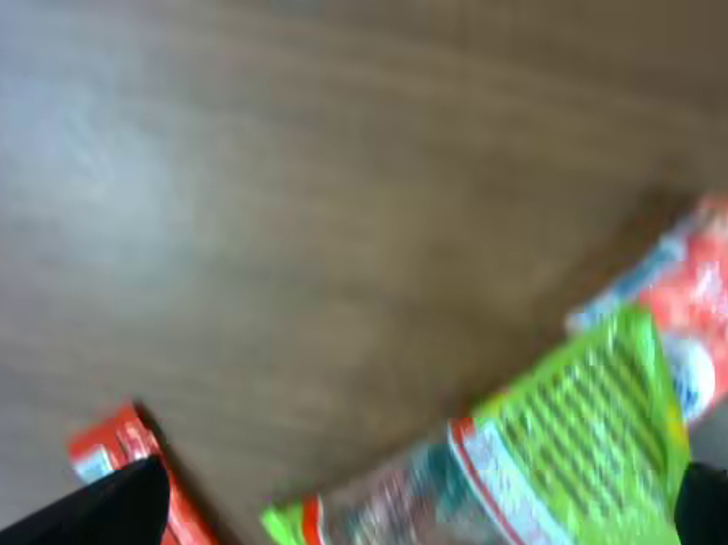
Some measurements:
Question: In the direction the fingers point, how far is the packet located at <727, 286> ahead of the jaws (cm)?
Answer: Approximately 8.8 cm.

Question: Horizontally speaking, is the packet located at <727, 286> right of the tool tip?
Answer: yep

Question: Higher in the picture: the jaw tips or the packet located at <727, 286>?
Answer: The packet located at <727, 286>.

